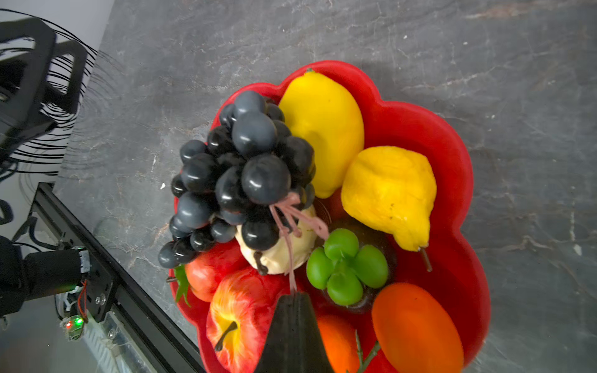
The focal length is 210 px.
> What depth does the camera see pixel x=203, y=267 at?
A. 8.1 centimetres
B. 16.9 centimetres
B
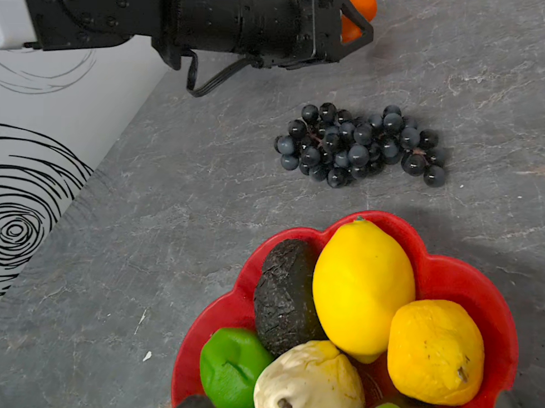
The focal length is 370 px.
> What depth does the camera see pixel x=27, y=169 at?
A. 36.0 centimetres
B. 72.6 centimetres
B
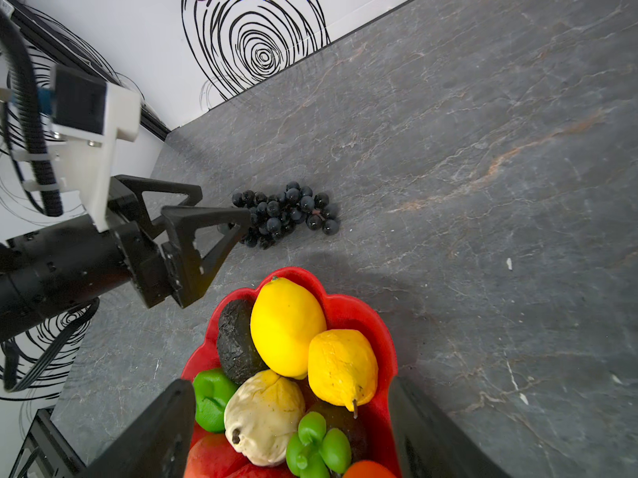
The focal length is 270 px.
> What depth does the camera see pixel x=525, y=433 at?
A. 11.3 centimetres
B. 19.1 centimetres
B
